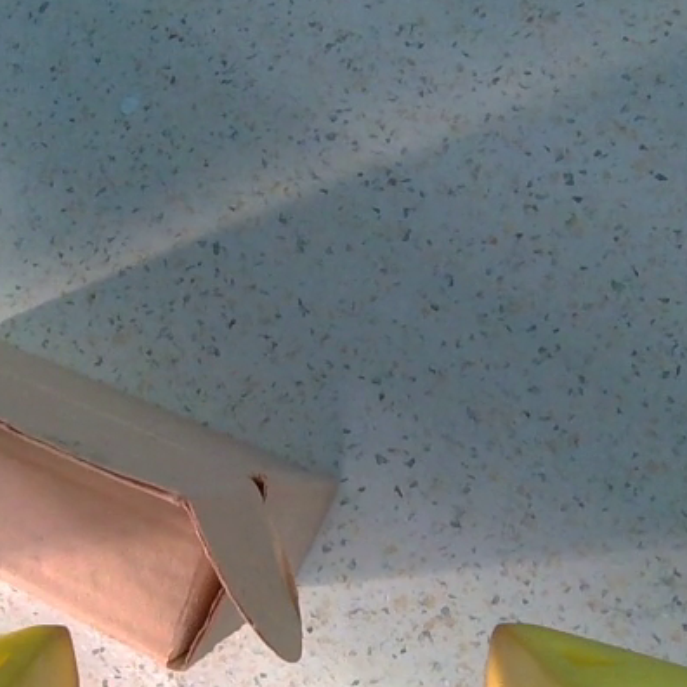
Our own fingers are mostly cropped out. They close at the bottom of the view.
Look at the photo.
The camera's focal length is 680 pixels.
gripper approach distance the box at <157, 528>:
3.2 cm.
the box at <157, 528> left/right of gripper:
Left.
